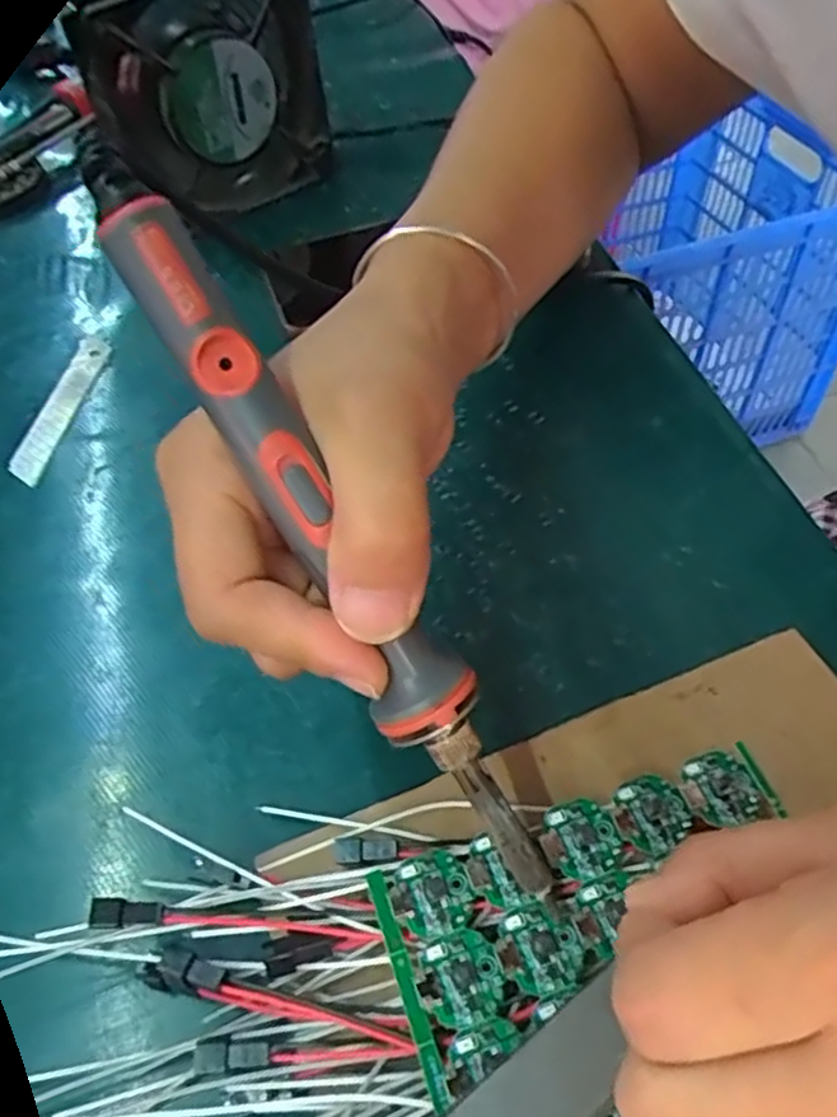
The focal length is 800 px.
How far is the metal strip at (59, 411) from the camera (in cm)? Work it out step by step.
Endpoints: (101, 338), (18, 480)
Physical span ≈ 8.1 cm
Span in the image = sqrt((101 - 18)^2 + (480 - 338)^2) = 164 px
Distance = focal length * physical span / span in the image = 800 * 8.1 / 164 = 39.5 cm
